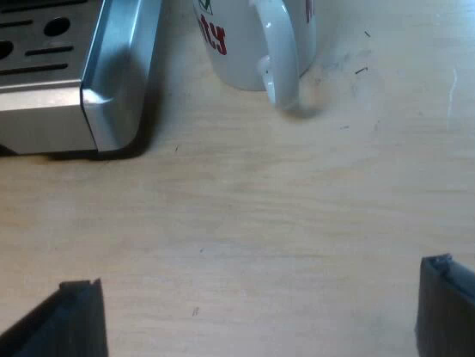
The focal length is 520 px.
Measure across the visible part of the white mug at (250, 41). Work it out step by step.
True size ≈ 7.8 cm
Endpoints: (205, 41), (315, 41)
Size in the image = 315 - 205 = 110 px
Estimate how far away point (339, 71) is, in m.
0.380
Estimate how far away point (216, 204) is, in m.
0.334
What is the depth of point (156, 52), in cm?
42.0
